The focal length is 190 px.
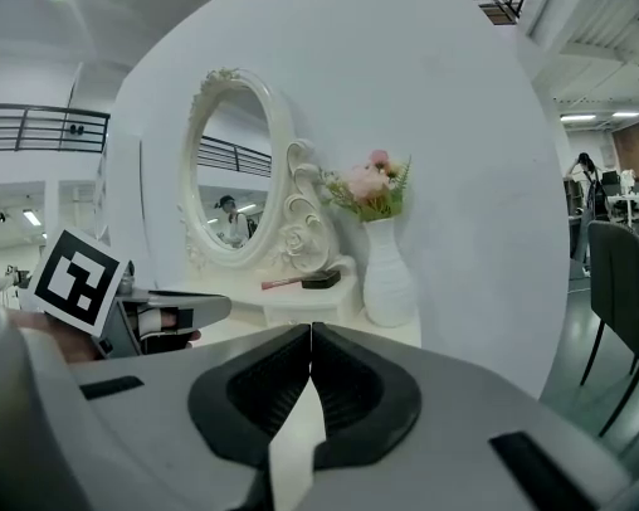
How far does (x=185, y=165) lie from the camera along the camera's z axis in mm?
607

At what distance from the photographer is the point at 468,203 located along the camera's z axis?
0.335 metres

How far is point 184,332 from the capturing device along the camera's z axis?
6.16 inches

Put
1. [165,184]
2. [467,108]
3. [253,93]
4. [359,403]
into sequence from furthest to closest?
[165,184] → [253,93] → [467,108] → [359,403]

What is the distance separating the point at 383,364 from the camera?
0.226ft

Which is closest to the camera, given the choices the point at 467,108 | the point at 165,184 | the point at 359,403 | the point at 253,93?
the point at 359,403

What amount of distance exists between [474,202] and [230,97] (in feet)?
2.602

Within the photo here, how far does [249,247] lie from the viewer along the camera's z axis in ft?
1.664

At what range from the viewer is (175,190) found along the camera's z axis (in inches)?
29.88

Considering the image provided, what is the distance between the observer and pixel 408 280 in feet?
1.079

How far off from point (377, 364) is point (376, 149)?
437 millimetres

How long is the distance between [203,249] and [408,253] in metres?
0.650

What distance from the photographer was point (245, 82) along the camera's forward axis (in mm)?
401

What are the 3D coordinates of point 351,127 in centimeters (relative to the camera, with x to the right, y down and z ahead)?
(8.0, -30.4, 39.2)

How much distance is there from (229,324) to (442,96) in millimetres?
762

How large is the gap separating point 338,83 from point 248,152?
0.344m

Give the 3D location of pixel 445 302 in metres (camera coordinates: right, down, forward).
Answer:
(0.289, 0.114, 0.395)

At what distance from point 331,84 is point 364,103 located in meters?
0.112

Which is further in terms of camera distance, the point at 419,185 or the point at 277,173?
the point at 277,173

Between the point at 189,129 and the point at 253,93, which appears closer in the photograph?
the point at 253,93

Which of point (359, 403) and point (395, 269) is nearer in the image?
point (359, 403)

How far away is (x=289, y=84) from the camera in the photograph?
1.374 feet

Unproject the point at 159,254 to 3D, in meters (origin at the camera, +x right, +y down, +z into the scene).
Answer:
(-0.979, 0.024, 0.955)
